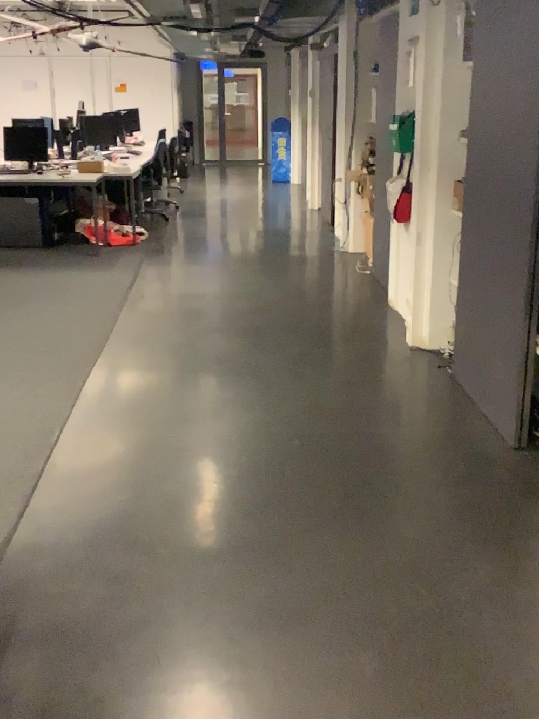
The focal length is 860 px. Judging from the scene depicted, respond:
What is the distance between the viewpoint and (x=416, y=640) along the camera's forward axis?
8.13ft

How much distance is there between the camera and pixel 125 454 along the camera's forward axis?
3738mm

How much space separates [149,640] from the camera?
2.49 metres

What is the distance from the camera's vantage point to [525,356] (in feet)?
11.8

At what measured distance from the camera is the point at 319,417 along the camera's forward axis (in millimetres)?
4142

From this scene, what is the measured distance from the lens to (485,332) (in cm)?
412

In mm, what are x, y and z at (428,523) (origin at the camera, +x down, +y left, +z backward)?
(592, -578, -3140)

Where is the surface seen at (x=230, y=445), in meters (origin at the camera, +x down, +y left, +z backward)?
(0.38, 0.17, -3.82)

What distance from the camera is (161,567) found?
287 centimetres

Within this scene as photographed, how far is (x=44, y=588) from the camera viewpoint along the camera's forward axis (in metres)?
2.74

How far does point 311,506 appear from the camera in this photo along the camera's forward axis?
3.28 metres

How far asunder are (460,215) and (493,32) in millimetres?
962

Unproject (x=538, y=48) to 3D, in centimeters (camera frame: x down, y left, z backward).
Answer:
(-120, -104, -328)

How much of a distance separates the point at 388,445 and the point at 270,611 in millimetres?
1358

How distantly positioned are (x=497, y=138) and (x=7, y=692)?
305 cm

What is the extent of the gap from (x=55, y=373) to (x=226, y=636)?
257cm
